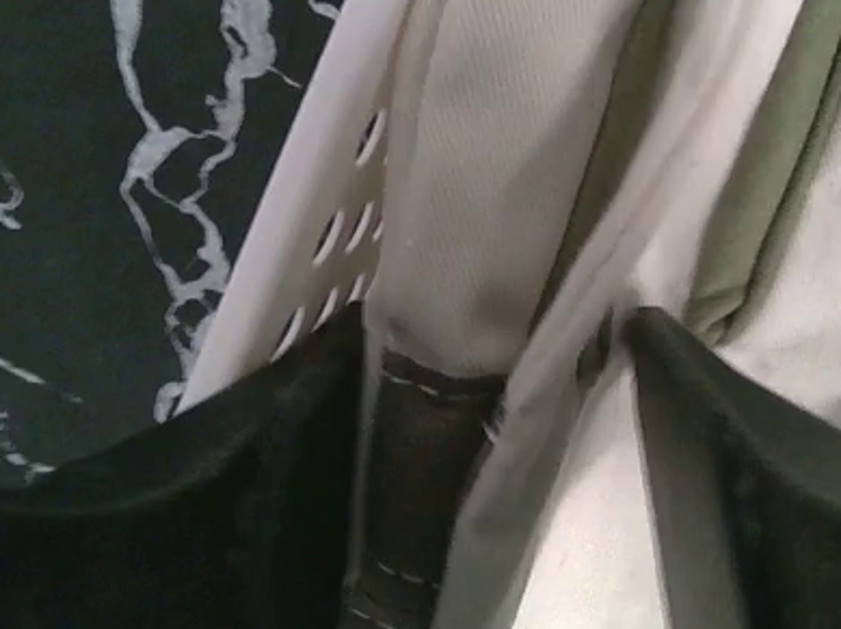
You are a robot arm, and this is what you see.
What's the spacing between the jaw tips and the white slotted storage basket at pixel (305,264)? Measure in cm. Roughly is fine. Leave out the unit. 5
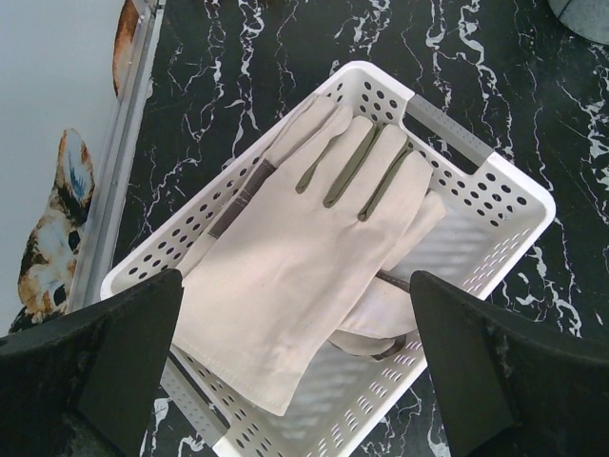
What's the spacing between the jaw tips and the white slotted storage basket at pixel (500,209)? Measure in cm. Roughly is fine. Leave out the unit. 24
